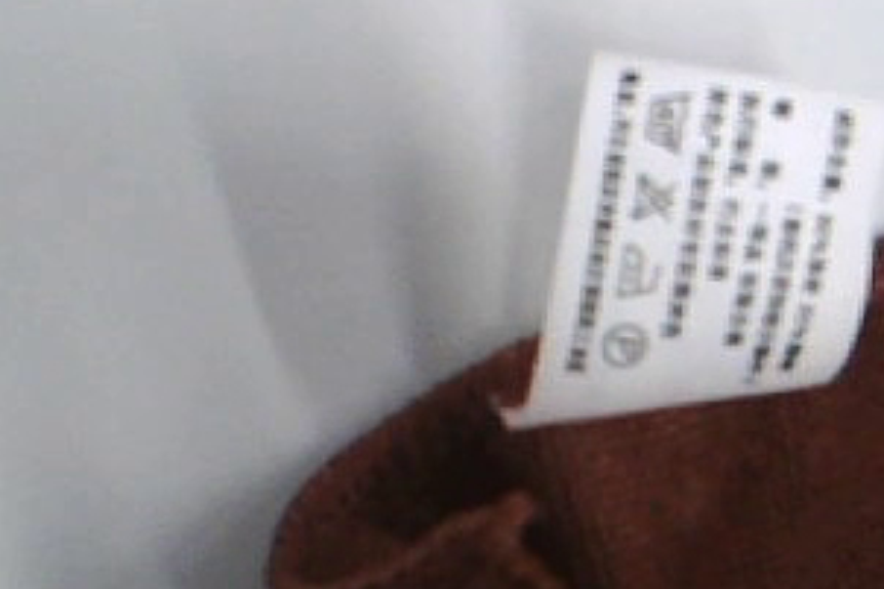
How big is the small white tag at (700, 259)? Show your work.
Actual size ≈ 2.8 cm
Endpoints: (676, 406), (732, 77)
Apparent size = √((732 − 676)² + (406 − 77)²) = 334 px
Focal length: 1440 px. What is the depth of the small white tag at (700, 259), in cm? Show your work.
Depth = focal length × actual size / apparent size = 1440 × 2.8 / 334 = 12.1 cm
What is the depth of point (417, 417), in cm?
11.9
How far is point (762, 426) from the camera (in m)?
0.128
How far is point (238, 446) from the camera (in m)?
0.118
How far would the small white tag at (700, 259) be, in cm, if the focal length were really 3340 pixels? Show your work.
Depth = focal length × actual size / apparent size = 3340 × 2.8 / 334 = 28.0 cm
